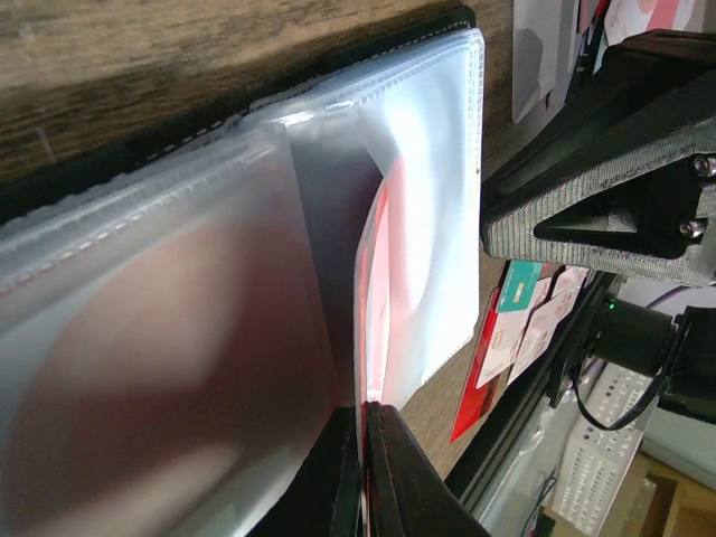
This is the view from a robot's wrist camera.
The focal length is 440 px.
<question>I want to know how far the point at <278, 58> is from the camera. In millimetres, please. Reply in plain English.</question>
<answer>The camera sees the point at <278, 58> at a depth of 77mm.</answer>
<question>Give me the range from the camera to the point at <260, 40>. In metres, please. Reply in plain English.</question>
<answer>Seen from the camera, the point at <260, 40> lies at a depth of 0.073m.</answer>
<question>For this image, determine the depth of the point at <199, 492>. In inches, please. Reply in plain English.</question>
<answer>The z-distance from the camera to the point at <199, 492> is 3.2in.</answer>
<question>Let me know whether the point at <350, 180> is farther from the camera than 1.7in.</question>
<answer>Yes</answer>
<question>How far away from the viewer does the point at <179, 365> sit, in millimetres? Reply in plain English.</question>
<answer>The z-distance from the camera to the point at <179, 365> is 69mm.</answer>
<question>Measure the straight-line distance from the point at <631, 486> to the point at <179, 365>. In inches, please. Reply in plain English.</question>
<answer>The segment joining the point at <631, 486> and the point at <179, 365> has a length of 154.2in.</answer>
